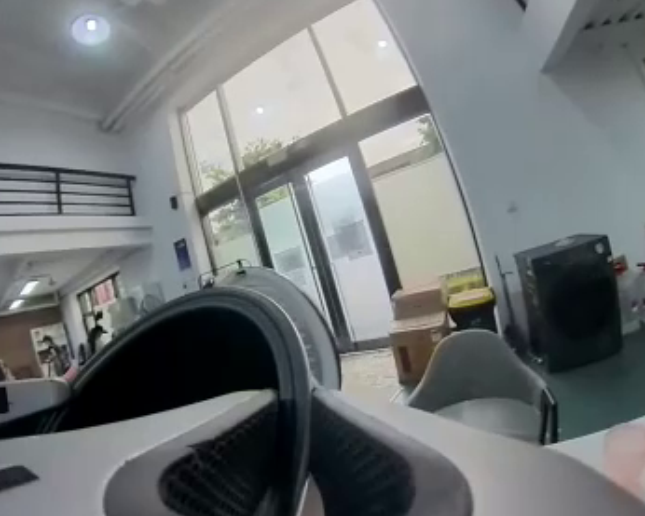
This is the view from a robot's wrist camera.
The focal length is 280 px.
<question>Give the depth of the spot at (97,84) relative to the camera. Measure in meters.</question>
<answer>It's roughly 3.97 metres from the lens.</answer>
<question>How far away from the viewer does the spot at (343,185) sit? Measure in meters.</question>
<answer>About 4.06 metres.</answer>
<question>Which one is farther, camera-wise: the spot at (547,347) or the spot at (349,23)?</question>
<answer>The spot at (349,23) is more distant.</answer>
